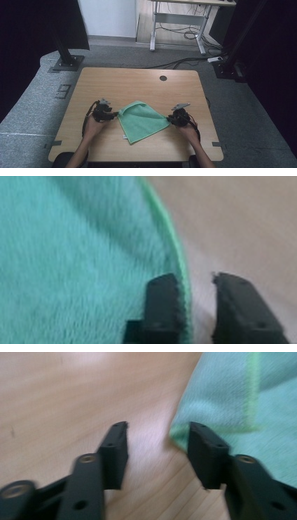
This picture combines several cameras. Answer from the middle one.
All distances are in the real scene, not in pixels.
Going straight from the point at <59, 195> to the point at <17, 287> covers 0.044 m.
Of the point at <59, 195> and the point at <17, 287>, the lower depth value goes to the point at <17, 287>.
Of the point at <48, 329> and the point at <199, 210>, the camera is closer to the point at <48, 329>.
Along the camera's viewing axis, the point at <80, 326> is 0.108 m out.
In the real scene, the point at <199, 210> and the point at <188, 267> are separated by 0.031 m, point to point.
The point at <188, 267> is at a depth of 0.125 m.
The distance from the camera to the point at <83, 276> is 0.119 m.
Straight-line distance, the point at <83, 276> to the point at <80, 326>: 0.019 m.
